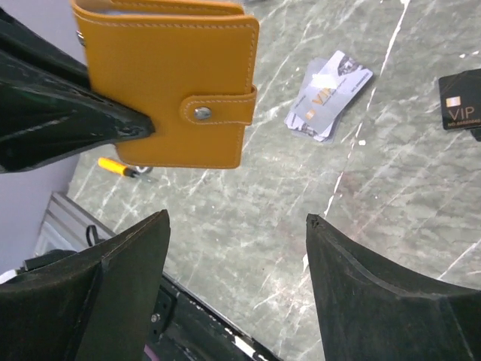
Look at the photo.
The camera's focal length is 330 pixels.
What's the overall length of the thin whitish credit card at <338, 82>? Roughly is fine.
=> About 0.09 m, I think.
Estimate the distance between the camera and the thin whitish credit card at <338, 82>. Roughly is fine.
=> About 0.37 m from the camera.
